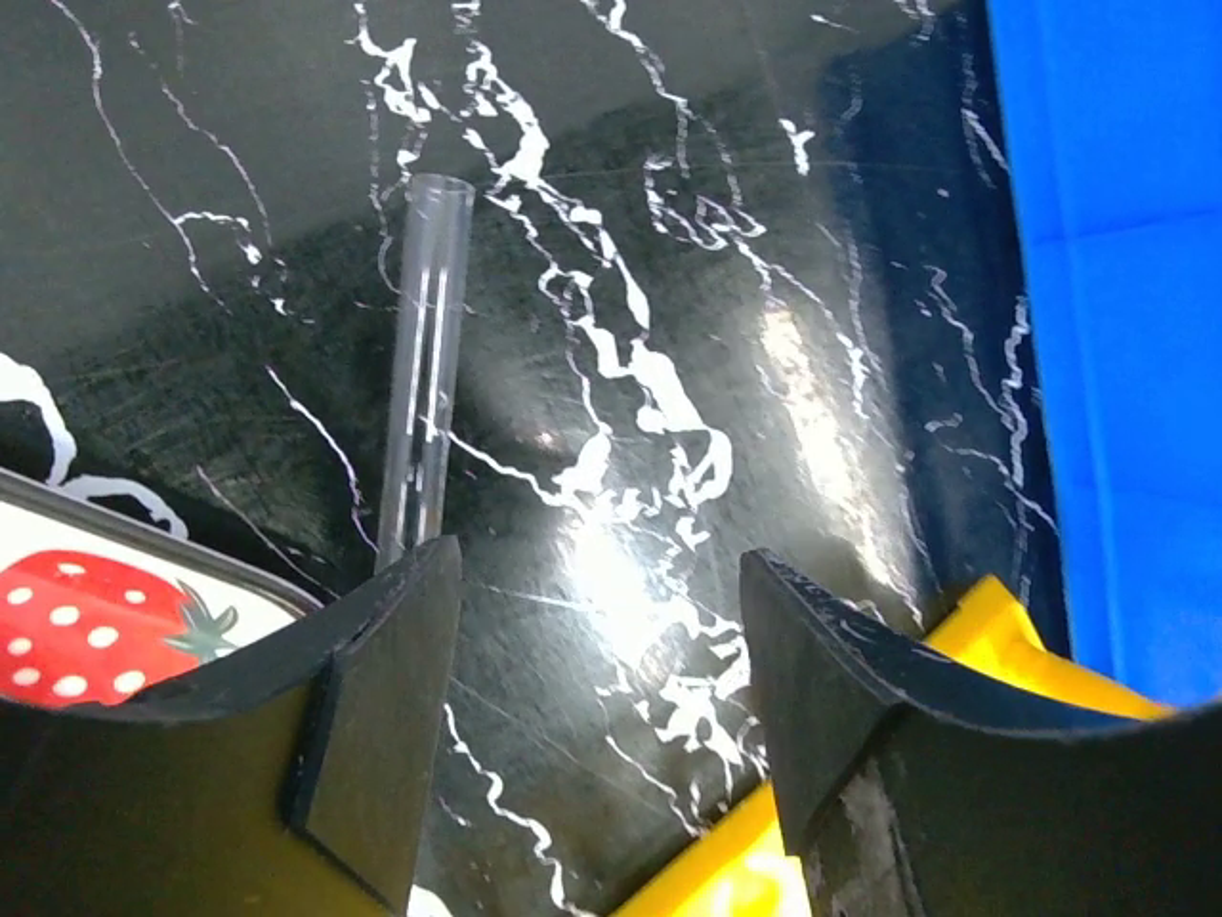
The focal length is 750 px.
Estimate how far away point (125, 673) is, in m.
0.177
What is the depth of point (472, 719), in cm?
21.1
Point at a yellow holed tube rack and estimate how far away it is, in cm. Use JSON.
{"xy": [736, 874], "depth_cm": 22.6}
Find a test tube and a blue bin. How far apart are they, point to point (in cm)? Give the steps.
Test tube: at (430, 287), depth: about 19.0 cm
Blue bin: at (1110, 85), depth: about 20.2 cm
Gap in the image plane: about 19.3 cm
Depth gap = 20.2 - 19.0 = 1.2 cm
Distance = sqrt(gap in the image plane^2 + depth gap^2) = sqrt(19.3^2 + 1.2^2) = 19.3 cm
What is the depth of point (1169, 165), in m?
0.194
